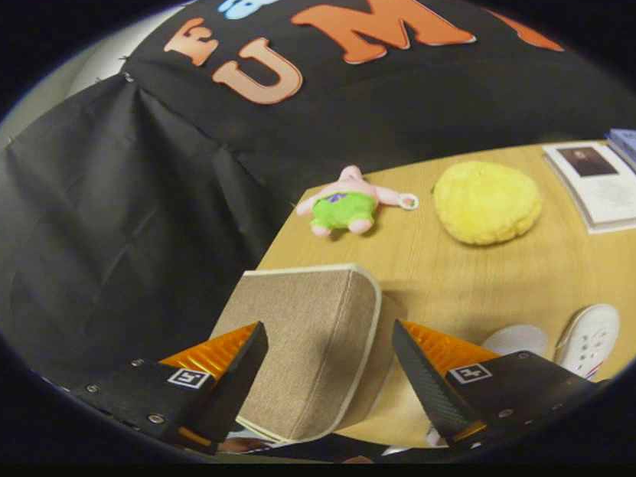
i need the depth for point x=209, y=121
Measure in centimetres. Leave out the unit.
77.1
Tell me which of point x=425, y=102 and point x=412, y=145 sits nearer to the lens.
point x=425, y=102
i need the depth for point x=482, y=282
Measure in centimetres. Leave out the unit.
29.0
